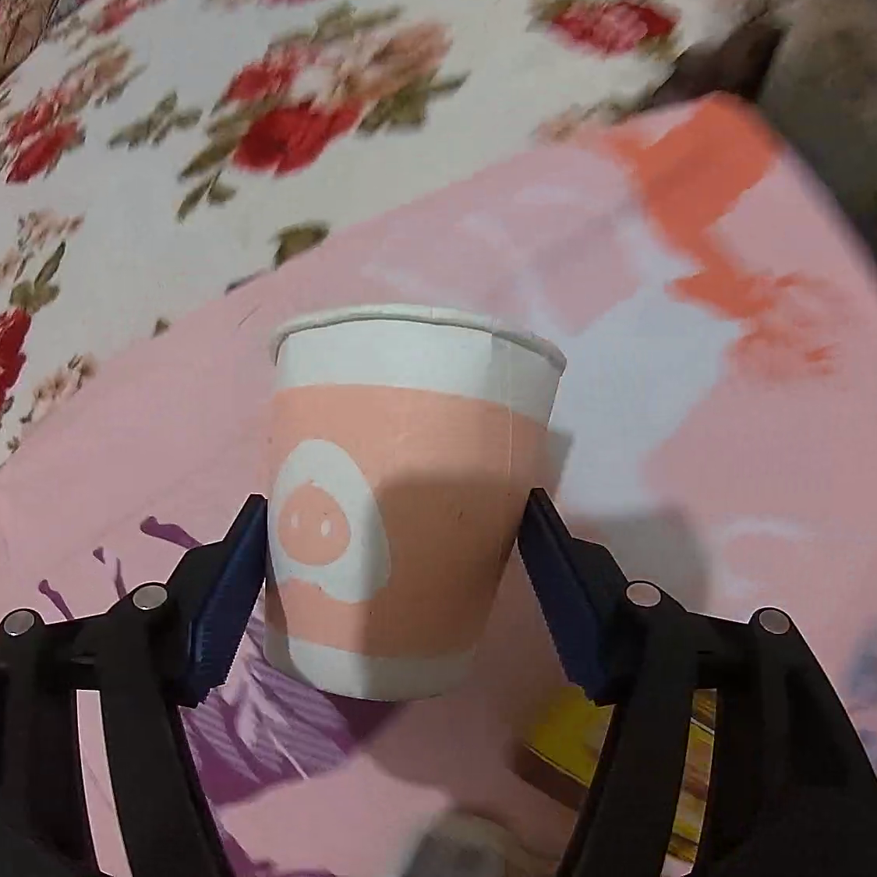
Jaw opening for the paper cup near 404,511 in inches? around 2.3 inches
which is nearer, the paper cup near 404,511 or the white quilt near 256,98 the paper cup
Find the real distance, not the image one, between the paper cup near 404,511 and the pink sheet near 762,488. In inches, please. around 6.6 inches
